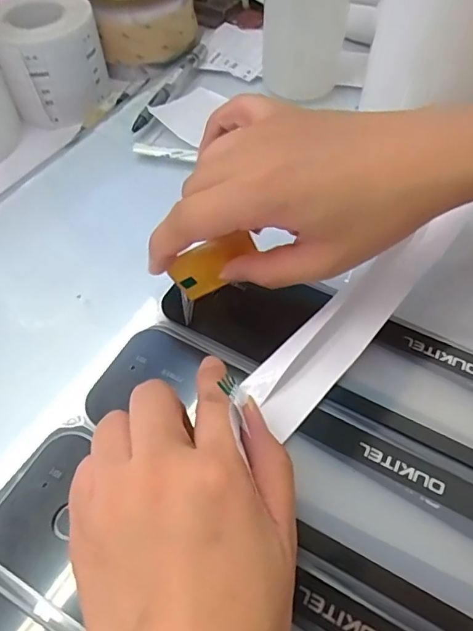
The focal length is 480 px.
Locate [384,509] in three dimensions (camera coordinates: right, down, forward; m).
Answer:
(0.070, 0.092, 0.225)

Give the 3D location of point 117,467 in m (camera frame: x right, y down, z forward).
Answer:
(-0.046, 0.059, 0.186)

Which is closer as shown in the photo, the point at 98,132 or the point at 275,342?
the point at 275,342

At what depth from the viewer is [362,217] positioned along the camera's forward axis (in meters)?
0.21

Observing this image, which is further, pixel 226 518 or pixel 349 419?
pixel 349 419

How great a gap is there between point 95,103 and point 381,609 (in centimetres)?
43.9

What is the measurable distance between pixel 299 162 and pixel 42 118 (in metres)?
0.31

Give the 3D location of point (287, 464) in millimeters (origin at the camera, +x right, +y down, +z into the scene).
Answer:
(21, 63, 201)

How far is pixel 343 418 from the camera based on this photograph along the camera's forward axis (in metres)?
0.25

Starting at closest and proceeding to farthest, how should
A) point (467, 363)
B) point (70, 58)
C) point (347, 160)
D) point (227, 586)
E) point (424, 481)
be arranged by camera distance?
point (227, 586)
point (347, 160)
point (424, 481)
point (467, 363)
point (70, 58)

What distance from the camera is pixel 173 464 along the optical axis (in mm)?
179

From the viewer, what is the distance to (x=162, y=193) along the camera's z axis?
1.272ft

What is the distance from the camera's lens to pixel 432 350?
0.27 metres

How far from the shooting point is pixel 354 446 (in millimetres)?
238

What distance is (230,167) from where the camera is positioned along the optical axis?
214 mm

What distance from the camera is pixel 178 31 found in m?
0.45

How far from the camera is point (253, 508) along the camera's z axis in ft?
0.57

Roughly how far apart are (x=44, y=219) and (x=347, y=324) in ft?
0.86

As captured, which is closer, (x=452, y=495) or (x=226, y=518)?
(x=226, y=518)

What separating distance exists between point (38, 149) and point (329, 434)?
34.0 centimetres

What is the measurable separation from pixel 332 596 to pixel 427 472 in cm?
7.3

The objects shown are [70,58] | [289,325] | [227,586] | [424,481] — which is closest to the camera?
[227,586]

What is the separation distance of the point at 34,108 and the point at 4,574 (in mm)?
362
